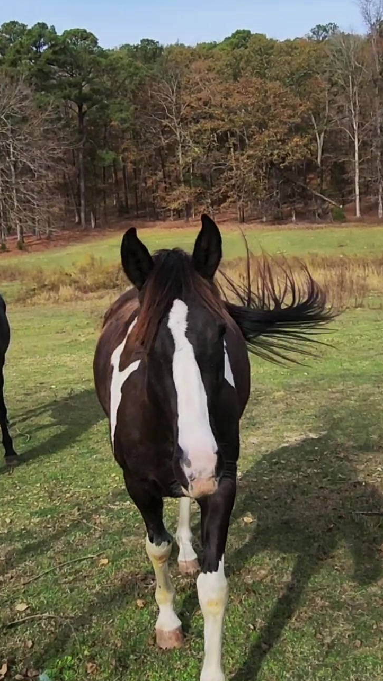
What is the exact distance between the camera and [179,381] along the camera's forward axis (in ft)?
5.77

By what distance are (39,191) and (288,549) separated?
3.64 metres

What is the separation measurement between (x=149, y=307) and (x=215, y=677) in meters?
1.33

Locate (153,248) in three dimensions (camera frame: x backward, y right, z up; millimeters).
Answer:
(-2927, -186, 453)

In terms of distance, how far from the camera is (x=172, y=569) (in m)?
3.32

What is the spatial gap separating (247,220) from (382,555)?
304 centimetres

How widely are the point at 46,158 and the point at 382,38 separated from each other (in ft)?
16.6

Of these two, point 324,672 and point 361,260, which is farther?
point 361,260

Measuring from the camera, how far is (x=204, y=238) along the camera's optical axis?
2000mm

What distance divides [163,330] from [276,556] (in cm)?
202

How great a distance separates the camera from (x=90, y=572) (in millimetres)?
3325

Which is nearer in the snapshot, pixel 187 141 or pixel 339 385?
pixel 187 141

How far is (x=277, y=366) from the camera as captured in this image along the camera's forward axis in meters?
7.72

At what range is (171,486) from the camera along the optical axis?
2.20 meters

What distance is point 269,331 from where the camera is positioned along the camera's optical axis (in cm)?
322

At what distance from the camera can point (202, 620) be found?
9.42 ft

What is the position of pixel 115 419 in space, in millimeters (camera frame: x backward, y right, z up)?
(-2407, -297, -306)

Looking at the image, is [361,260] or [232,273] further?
[361,260]

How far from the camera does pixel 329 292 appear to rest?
7728 mm

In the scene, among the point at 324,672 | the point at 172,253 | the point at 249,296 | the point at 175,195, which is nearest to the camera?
the point at 172,253

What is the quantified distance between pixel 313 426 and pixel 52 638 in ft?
10.4

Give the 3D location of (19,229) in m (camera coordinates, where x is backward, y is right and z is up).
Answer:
(-5.68, -1.65, 1.06)

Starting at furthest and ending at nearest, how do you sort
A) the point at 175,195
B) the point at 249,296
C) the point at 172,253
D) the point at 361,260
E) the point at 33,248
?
1. the point at 361,260
2. the point at 33,248
3. the point at 175,195
4. the point at 249,296
5. the point at 172,253
